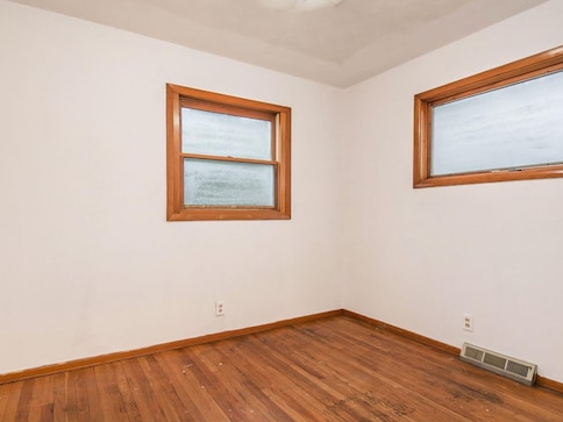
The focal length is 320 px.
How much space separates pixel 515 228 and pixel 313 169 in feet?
6.24

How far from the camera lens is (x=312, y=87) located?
358 cm

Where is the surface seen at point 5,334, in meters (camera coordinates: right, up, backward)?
(-1.85, -0.82, -2.10)

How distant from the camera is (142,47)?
2562 millimetres

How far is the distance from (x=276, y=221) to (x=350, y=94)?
1.74m

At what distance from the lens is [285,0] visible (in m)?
2.14

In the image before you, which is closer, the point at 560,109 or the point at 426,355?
the point at 560,109

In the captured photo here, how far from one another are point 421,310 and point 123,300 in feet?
8.41

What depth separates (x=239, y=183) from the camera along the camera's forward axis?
3195 mm

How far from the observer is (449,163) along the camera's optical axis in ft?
9.55

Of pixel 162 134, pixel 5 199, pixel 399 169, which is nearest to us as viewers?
pixel 5 199

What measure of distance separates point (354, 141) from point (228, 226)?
1753 mm

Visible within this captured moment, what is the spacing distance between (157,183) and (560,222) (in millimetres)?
2919

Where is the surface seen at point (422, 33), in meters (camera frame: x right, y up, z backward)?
(1.13, 1.43, -2.59)

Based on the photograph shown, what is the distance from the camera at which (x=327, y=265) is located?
3701 mm

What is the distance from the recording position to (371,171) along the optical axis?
11.4 ft

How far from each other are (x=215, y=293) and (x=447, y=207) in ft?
7.13

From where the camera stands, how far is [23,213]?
2.15 m

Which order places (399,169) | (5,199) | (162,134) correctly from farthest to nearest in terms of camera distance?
1. (399,169)
2. (162,134)
3. (5,199)

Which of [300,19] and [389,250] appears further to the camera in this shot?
[389,250]

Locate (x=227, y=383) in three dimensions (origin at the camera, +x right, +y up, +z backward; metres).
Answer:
(-0.37, -1.17, -2.20)

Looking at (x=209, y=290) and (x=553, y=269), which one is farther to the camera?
(x=209, y=290)

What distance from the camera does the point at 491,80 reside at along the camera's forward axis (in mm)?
2554
